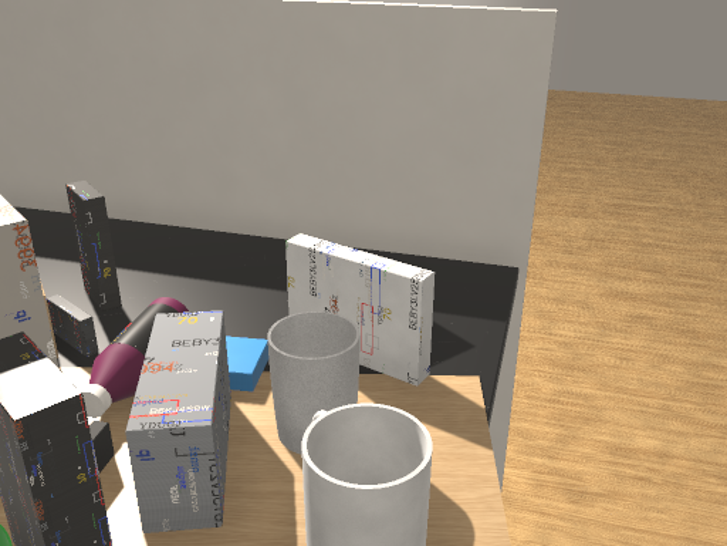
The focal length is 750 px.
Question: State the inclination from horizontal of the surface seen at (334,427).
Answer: about 90°

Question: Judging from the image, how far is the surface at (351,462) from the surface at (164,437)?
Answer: about 15.3 cm

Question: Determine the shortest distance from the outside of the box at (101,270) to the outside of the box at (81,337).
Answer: about 5.1 cm

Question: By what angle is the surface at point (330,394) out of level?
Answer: about 88°

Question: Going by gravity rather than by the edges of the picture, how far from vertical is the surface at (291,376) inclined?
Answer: about 1°

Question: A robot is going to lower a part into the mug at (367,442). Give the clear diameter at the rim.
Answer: about 8.8 cm

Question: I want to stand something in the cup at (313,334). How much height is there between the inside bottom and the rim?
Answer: about 9.9 cm

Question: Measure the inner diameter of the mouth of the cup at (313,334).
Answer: about 7.7 cm

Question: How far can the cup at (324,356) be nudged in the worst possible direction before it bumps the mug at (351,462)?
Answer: about 2.8 cm

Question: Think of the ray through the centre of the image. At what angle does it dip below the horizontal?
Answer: about 27°

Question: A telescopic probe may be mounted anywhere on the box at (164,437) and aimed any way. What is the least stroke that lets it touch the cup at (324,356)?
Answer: about 4.2 cm

